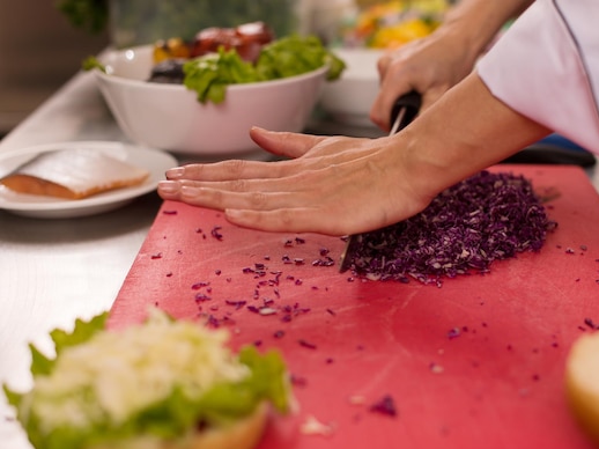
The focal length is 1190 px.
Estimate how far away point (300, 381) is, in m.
0.689
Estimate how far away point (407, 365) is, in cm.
70.5
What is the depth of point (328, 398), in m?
0.678
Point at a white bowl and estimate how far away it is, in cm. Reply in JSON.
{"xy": [193, 117], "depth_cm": 101.1}
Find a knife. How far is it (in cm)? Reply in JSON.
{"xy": [399, 123], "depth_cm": 94.8}
